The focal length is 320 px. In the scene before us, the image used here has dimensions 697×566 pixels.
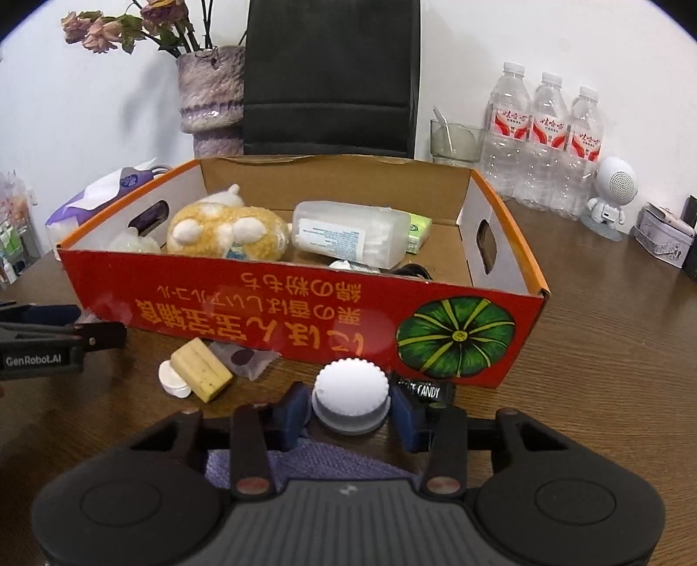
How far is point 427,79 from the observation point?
1.336 ft

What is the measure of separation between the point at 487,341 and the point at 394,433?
0.066 meters

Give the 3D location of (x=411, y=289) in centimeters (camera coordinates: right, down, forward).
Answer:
(2.7, -1.1, 14.2)

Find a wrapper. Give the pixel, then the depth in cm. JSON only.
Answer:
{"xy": [244, 356], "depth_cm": 18.5}

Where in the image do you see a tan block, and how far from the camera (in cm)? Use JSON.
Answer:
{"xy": [201, 370], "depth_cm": 16.3}

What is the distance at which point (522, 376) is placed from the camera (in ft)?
0.611

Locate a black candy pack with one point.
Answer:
(422,392)

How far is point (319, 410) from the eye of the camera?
0.144m

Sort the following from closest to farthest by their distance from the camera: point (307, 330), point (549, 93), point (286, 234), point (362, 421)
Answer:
point (362, 421), point (307, 330), point (286, 234), point (549, 93)

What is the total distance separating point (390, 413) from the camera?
15.5cm

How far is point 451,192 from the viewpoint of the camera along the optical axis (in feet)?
1.056

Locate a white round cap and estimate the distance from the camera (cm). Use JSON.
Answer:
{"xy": [350, 392], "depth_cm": 14.3}

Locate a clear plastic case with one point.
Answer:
(348, 235)

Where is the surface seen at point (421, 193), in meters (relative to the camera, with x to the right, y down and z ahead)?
(0.078, -0.130, 0.330)

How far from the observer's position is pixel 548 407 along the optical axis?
16.7cm

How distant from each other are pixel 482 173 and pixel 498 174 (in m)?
0.027

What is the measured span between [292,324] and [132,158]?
83.2cm

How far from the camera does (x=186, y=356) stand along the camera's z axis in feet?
0.537

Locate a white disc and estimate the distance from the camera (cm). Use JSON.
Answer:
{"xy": [172, 379], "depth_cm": 16.7}

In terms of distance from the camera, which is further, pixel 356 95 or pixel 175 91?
pixel 175 91

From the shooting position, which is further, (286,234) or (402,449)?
(286,234)

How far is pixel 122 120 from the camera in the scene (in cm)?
57.3

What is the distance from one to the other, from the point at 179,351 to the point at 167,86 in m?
0.700
